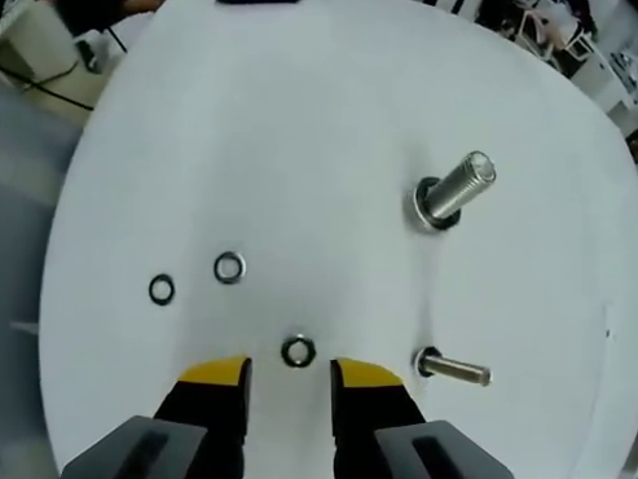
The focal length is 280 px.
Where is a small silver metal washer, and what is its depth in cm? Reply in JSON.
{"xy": [299, 350], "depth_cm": 14.1}
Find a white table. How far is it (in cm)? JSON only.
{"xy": [282, 119], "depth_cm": 18.2}
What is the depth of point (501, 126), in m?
0.19
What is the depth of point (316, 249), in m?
0.16
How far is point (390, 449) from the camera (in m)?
0.05
